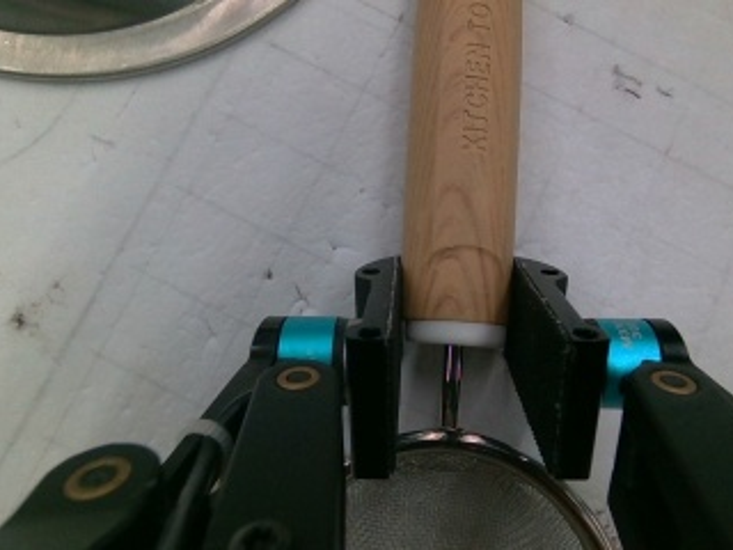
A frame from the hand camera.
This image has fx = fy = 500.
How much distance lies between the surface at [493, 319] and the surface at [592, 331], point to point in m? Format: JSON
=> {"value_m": 0.018}
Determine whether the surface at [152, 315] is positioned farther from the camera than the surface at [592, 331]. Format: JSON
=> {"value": true}
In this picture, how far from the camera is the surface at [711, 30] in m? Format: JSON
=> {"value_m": 0.116}
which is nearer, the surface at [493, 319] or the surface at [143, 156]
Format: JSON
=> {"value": "surface at [493, 319]"}
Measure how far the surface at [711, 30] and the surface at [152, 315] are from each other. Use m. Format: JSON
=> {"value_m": 0.148}
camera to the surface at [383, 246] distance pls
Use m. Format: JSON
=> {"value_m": 0.110}
